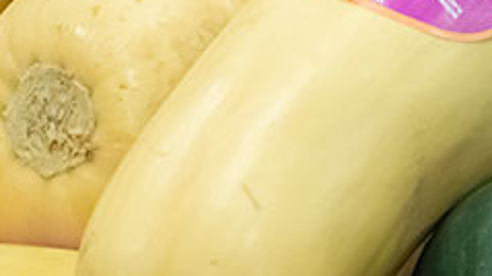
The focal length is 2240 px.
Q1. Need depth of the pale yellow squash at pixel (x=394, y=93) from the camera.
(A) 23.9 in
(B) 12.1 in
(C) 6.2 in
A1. A

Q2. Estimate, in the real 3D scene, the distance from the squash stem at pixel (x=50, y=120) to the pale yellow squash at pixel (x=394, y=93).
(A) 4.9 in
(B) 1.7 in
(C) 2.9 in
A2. A

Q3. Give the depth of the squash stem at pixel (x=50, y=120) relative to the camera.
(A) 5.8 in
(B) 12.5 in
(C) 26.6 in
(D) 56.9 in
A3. C

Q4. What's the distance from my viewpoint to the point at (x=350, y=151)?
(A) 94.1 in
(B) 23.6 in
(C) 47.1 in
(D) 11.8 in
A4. B

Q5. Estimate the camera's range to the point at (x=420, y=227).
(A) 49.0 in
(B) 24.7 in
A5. B

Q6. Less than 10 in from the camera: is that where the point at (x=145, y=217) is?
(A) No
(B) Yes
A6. A

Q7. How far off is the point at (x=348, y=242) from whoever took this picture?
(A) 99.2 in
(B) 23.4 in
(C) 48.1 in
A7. B

